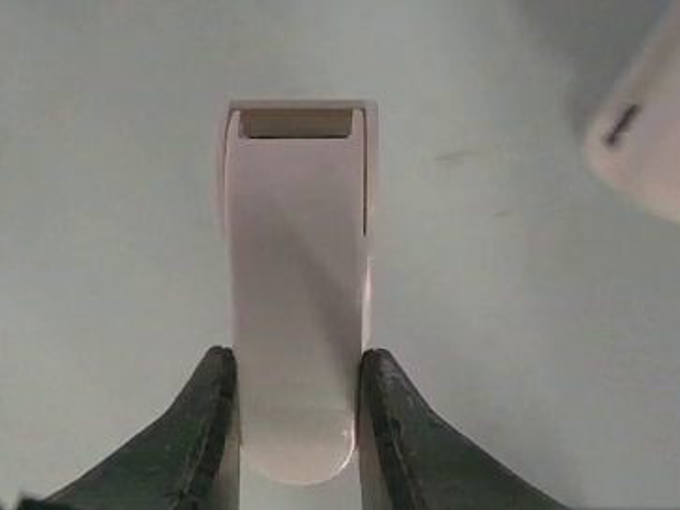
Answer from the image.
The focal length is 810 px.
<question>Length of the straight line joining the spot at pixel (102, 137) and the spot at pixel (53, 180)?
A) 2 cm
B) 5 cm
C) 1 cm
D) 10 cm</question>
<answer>A</answer>
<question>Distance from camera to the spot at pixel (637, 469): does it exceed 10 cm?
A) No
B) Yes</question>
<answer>B</answer>
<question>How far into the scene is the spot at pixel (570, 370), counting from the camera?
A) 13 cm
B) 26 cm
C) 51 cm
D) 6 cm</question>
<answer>B</answer>
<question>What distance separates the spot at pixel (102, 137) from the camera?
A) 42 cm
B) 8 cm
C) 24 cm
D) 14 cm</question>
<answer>C</answer>
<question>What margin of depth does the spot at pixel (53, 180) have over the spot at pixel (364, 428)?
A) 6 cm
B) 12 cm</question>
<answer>B</answer>
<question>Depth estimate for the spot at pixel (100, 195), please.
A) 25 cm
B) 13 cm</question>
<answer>A</answer>
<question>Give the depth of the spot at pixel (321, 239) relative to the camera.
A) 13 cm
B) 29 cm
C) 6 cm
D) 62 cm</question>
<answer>A</answer>
